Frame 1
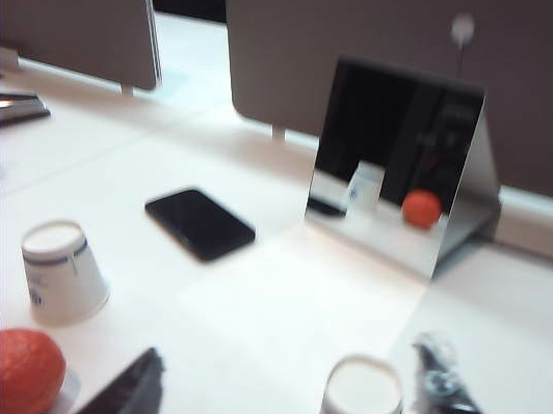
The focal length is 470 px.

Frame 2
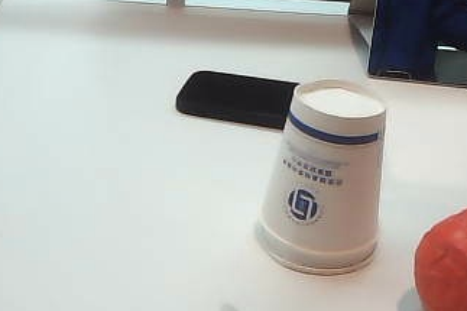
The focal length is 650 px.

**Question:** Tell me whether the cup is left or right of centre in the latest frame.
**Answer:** right

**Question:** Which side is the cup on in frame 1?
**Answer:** left

